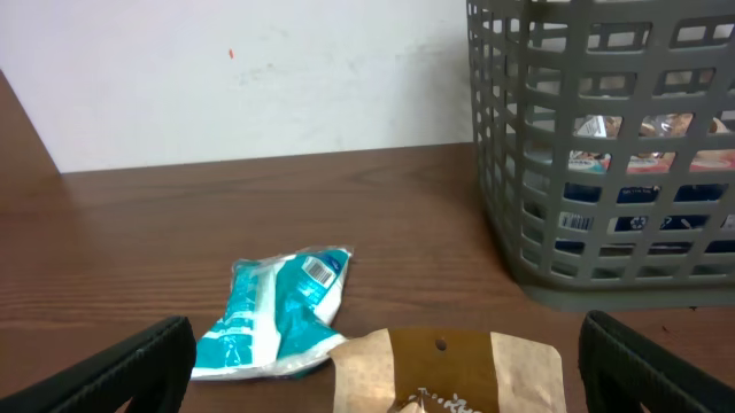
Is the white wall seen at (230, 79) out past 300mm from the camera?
yes
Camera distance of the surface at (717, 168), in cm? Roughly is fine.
21cm
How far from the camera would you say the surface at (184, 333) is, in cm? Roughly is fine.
9cm
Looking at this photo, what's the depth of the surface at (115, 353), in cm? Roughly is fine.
7cm
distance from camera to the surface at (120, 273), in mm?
392mm
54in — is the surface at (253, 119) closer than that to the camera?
yes
